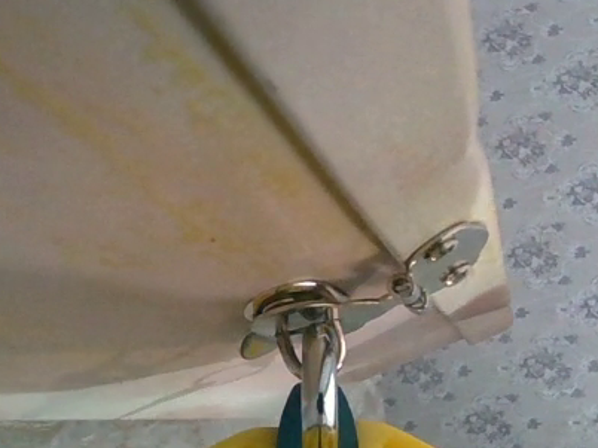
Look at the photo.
The spot at (597, 5) appears at a camera distance of 23.4 in.
The Euclidean distance from the spot at (588, 23) to the spot at (513, 283) measures 10.9 in.
Looking through the camera, the spot at (552, 174) is about 23.8 in away.
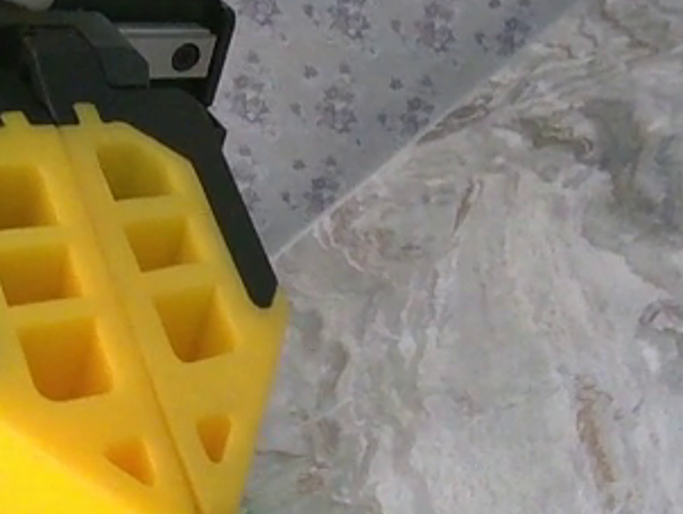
The spot at (62, 73) appears at a camera distance of 4.9 in.
The Euclidean distance from the spot at (62, 73) to the spot at (64, 487) measures 2.4 in.
Looking through the camera, the spot at (616, 309) is about 21.3 in away.
